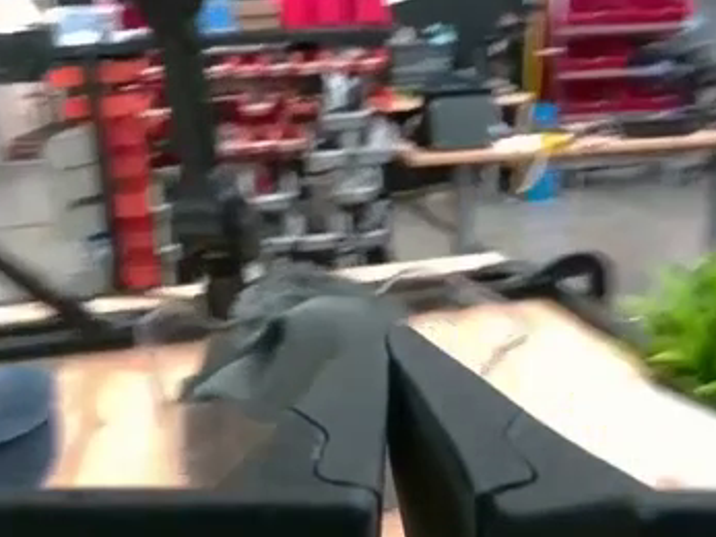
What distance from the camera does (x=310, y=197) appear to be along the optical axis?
2295mm

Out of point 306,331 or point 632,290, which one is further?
point 632,290

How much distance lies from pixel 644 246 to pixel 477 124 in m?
1.561

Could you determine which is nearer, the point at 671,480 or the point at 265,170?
the point at 671,480

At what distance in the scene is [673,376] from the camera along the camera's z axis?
413 mm

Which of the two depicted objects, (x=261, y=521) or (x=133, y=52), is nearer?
(x=261, y=521)

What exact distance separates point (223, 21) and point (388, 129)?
0.668 m

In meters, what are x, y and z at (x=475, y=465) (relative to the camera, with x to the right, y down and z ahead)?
(0.011, 0.018, 0.064)

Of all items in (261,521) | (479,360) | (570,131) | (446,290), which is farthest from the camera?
(570,131)

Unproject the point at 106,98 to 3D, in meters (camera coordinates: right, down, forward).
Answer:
(-0.953, -0.643, 2.417)

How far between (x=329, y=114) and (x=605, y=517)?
2225 millimetres

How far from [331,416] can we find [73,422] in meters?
0.544

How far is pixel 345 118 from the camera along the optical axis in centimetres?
220.1

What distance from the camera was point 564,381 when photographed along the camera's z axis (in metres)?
0.596

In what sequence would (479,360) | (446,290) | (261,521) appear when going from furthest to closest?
(446,290), (479,360), (261,521)

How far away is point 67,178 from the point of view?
2.556 m

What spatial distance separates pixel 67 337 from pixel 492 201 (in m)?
3.975

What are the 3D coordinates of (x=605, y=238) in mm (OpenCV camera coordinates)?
(1298, -162, 3585)

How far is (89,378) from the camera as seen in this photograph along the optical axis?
624 millimetres

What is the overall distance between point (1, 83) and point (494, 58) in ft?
11.466

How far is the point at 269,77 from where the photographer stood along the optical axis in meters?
2.165

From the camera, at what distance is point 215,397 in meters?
0.379

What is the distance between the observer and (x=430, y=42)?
4.447 meters
